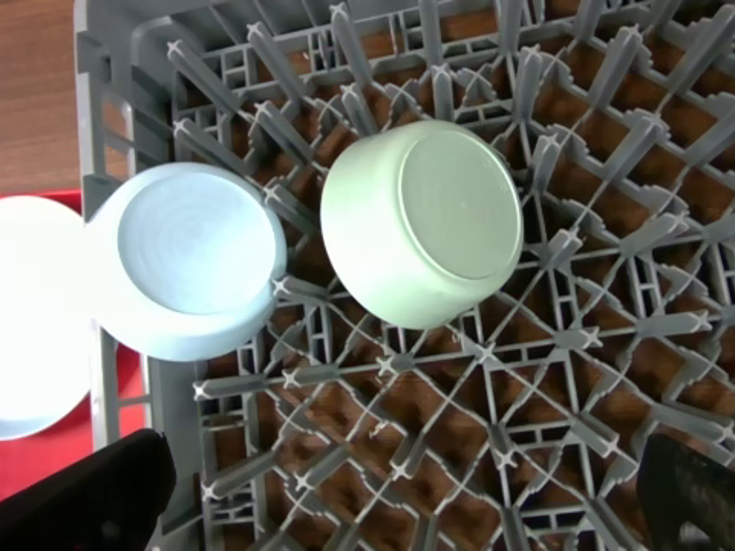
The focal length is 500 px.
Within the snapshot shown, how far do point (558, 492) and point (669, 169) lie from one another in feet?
0.740

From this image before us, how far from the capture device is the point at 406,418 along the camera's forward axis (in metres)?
0.333

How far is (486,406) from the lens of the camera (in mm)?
320

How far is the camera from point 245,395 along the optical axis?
0.348m

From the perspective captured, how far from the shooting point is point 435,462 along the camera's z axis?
326 millimetres

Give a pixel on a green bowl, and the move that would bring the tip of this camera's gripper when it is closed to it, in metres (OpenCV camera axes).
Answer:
(421, 222), offset (0.020, -0.060, 0.144)

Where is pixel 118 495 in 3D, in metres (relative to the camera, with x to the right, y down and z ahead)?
(-0.039, 0.035, 0.081)

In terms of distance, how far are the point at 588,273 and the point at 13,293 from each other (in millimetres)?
440

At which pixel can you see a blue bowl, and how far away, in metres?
[193,260], 0.272 metres

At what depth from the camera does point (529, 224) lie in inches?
13.14

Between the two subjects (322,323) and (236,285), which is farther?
(322,323)

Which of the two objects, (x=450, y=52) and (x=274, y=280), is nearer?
(x=274, y=280)

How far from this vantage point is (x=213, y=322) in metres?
0.269

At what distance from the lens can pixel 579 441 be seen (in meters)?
0.301

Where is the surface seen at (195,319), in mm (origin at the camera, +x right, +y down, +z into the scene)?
(-89, 23, 265)

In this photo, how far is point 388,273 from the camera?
9.59 inches

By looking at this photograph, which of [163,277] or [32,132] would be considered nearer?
[163,277]

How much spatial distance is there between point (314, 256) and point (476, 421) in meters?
0.158

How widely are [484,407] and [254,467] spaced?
0.494 ft
